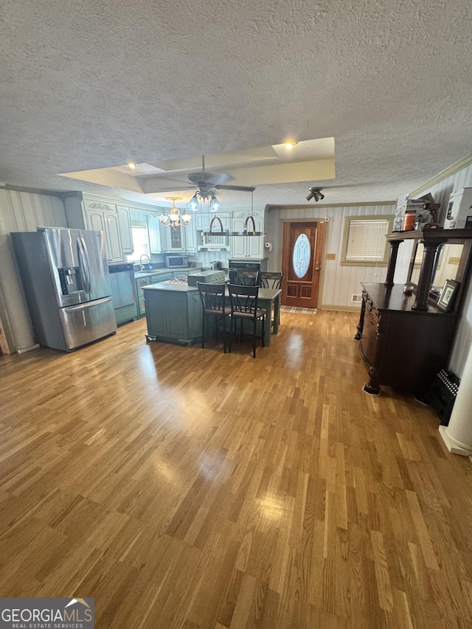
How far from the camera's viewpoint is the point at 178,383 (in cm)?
289

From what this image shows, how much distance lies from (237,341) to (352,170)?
8.94ft

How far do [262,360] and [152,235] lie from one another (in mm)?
4397

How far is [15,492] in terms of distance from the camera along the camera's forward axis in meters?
1.64

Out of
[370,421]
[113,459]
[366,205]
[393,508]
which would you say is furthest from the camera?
[366,205]

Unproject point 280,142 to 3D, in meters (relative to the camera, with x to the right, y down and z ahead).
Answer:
(0.36, -1.39, 2.04)

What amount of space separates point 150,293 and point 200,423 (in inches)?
93.3

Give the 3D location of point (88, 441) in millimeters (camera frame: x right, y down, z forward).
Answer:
(-1215, 1042, 2062)

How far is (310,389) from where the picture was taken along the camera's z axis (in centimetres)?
277

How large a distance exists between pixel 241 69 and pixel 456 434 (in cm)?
275

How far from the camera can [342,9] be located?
0.85 m

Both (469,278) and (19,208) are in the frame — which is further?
(19,208)

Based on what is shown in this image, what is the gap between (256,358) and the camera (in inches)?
139

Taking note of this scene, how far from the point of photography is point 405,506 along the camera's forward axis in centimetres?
153

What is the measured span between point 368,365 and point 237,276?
2691 millimetres

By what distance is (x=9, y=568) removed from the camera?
124cm

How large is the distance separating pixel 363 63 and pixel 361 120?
60cm

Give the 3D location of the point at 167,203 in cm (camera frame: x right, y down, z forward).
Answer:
(-153, -246, 557)

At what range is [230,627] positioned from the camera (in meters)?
1.06

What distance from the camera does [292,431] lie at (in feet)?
7.11

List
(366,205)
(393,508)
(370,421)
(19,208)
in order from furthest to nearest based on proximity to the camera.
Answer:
(366,205)
(19,208)
(370,421)
(393,508)

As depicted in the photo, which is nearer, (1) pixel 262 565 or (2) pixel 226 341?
(1) pixel 262 565

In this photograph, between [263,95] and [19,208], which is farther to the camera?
[19,208]
